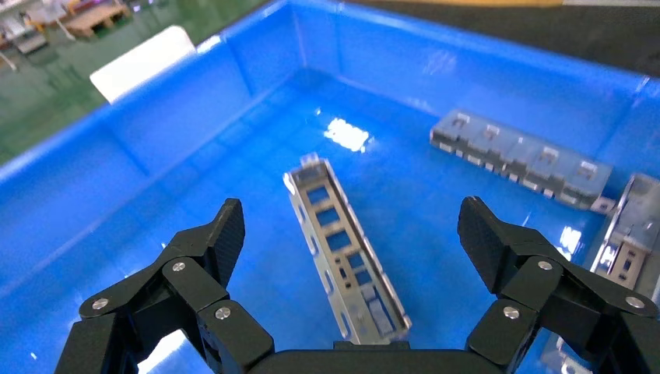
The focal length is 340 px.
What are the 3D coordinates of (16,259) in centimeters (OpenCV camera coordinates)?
(-22.3, 4.8, 23.8)

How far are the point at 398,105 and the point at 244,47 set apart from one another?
148 mm

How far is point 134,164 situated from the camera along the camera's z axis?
27.2 centimetres

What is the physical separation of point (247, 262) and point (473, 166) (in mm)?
176

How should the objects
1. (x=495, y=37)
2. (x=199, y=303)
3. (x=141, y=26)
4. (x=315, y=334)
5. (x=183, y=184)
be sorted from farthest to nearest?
(x=141, y=26) → (x=495, y=37) → (x=183, y=184) → (x=315, y=334) → (x=199, y=303)

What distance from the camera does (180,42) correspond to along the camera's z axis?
1.312 ft

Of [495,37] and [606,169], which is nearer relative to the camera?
[606,169]

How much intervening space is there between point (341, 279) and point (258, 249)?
0.070 meters

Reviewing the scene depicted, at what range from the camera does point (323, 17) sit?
303 mm

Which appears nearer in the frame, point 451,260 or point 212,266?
point 212,266

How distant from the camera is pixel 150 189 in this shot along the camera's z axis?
283mm

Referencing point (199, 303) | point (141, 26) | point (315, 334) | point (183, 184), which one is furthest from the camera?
point (141, 26)

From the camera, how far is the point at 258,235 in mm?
242

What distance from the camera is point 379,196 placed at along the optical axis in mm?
245

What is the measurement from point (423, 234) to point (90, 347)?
0.185 m

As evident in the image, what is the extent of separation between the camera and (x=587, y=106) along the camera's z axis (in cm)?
20.8

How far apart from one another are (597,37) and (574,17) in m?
0.049

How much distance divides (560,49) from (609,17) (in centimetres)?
7.9

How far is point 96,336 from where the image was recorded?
0.081 m

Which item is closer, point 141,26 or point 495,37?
point 495,37

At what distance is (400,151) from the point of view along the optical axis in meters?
0.268

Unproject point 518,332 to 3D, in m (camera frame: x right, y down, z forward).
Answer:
(0.044, 0.033, 0.078)

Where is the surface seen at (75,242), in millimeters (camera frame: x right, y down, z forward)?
(-197, 40, 259)
